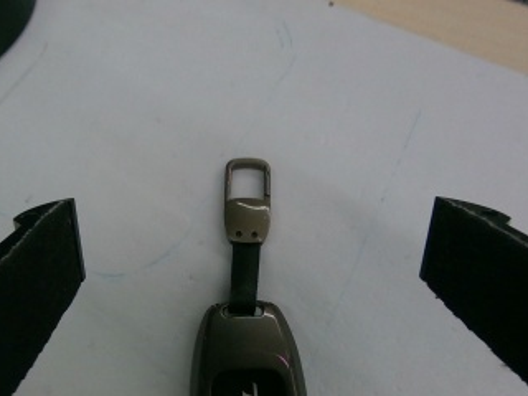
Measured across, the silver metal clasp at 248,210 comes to 20 mm.
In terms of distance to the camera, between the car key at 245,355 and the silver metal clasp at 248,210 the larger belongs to the silver metal clasp.
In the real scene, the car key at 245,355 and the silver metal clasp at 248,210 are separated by 60 mm, point to point.
